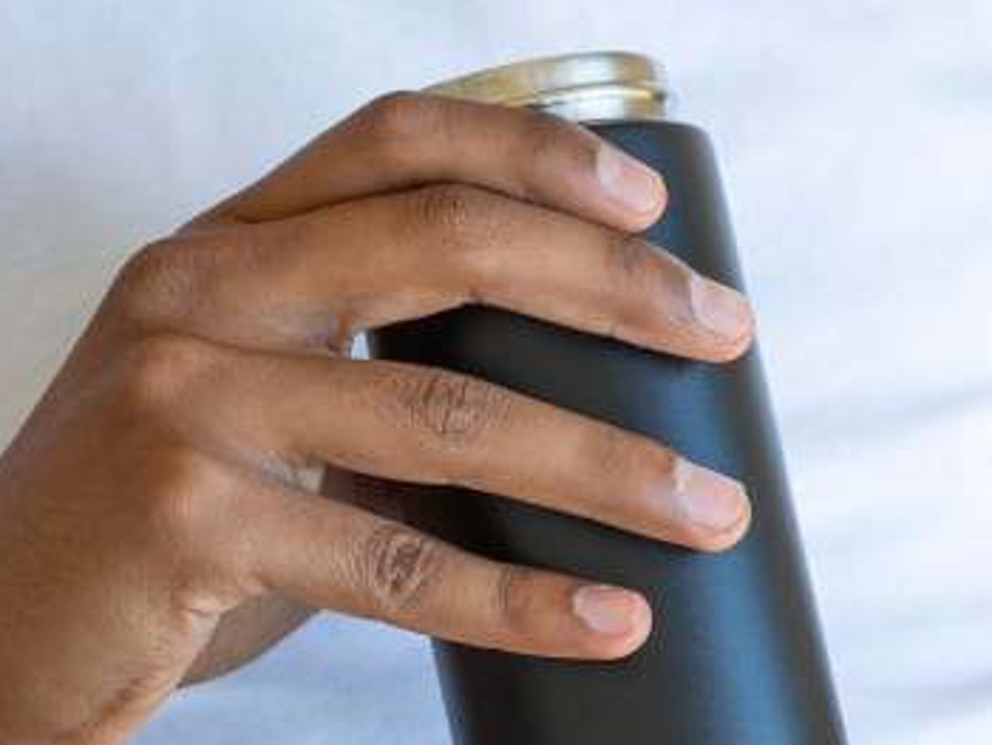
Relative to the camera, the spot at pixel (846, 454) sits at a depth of 105 cm.
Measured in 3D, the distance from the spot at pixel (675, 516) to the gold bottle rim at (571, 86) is 8 cm.
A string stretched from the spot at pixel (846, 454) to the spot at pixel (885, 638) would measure 4 cm.
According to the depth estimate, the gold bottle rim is 90 cm from the camera.
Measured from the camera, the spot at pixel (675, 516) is 89 cm away.
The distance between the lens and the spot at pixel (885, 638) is 105 cm.
